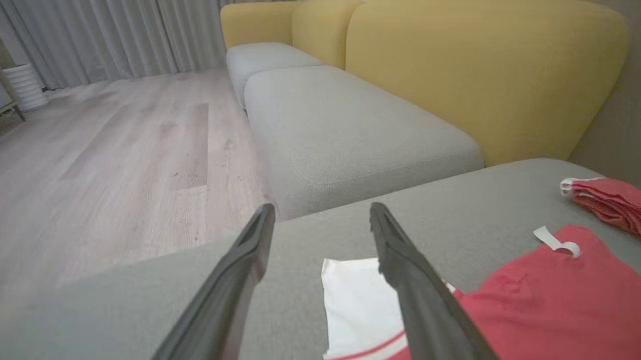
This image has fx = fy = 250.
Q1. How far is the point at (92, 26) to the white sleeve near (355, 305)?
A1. 379.9 cm

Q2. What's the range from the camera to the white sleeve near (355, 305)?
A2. 27.6 cm

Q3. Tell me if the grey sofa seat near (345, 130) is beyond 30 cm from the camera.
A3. yes

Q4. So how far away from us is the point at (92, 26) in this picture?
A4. 244.8 cm

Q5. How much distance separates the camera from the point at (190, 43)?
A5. 284.1 cm

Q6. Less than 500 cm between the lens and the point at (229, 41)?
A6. yes

